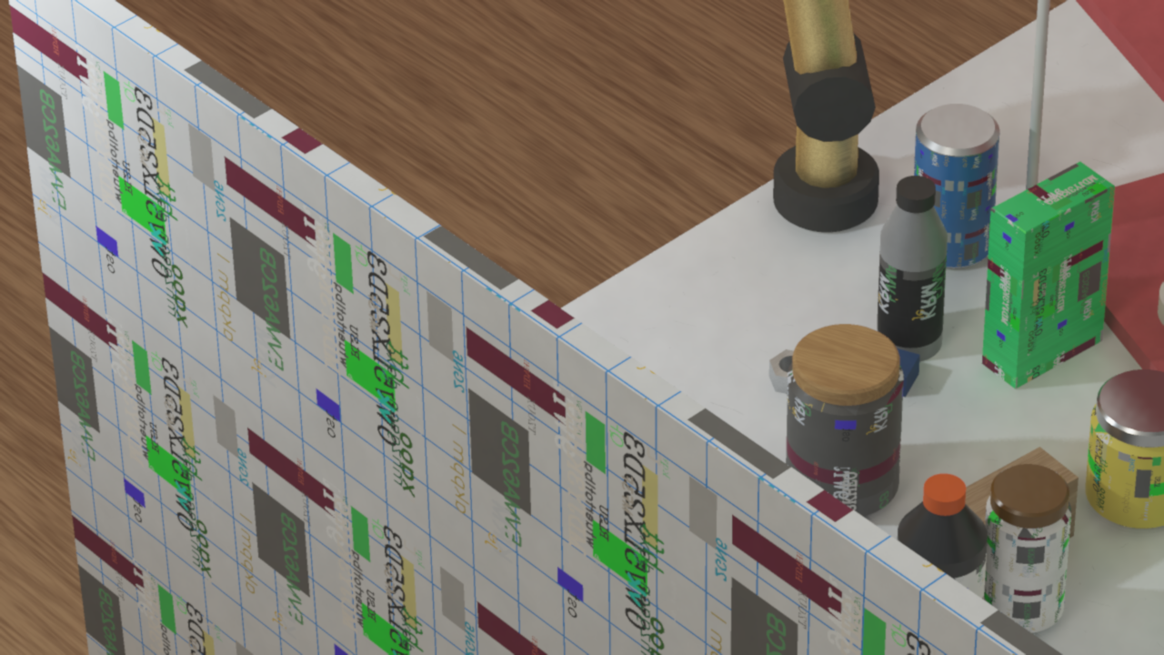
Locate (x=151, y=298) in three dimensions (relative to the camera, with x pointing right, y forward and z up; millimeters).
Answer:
(-289, 2967, 19)

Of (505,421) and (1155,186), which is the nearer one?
(505,421)

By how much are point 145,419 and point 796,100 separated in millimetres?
683

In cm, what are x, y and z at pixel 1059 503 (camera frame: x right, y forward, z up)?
(34.0, 314.5, -12.5)

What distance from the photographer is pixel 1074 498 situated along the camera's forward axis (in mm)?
3269

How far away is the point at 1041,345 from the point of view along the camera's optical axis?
11.196 ft

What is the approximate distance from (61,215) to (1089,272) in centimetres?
84.3

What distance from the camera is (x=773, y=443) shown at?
337.9 centimetres

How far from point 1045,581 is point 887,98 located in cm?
177.3

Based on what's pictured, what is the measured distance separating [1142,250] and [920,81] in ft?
4.65

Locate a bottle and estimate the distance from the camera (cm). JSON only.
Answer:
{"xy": [913, 270], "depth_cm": 338.8}

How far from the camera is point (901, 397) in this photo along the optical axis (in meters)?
3.27

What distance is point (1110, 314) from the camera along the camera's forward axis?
3467 mm

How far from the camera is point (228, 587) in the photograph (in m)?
3.08

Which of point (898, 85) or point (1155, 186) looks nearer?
point (1155, 186)

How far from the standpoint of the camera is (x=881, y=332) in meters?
3.45

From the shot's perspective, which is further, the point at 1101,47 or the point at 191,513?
the point at 1101,47

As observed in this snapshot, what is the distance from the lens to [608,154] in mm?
4829
